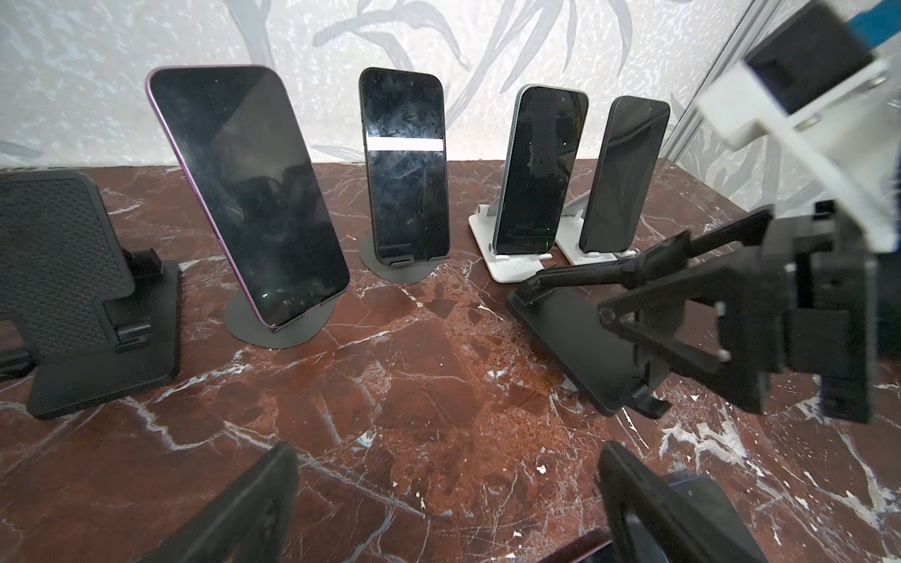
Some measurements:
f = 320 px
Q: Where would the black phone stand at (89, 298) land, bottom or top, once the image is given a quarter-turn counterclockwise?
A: bottom
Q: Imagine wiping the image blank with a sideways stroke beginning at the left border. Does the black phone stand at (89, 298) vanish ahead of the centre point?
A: yes
